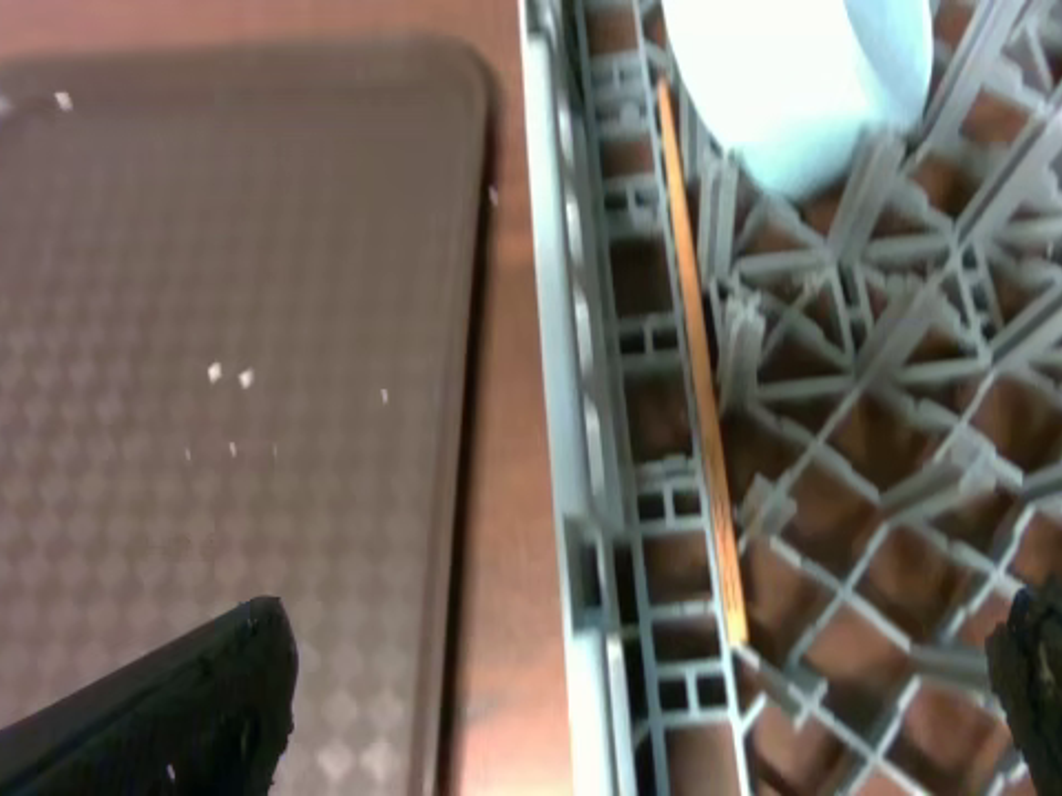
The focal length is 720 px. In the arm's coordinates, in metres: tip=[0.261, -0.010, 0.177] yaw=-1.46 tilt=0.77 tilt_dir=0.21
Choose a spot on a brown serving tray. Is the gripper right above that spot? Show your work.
Brown serving tray: pixel (204, 224)
Where the gripper would land: (678, 650)
Gap right in the picture ≈ -0.223 m
Gap up in the picture ≈ 0.190 m
Picture right, in the arm's axes = (cos(yaw), sin(yaw)) = (cos(-1.46), sin(-1.46)) = (0.111, -0.994)
Picture up, in the arm's axes = (-sin(yaw), cos(yaw)) = (0.994, 0.111)
Move = gap right × picture right + gap up × picture up = -0.223 × (0.111, -0.994) + 0.190 × (0.994, 0.111) = (0.164, 0.243) m
Target = tip + move = (0.261, -0.010) + (0.164, 0.243) = (0.425, 0.233) m
Distance to move = √(0.164² + 0.243²) = 0.293 m
Lined up (within 0.02 m)? 0.293 ≥ 0.02, so no
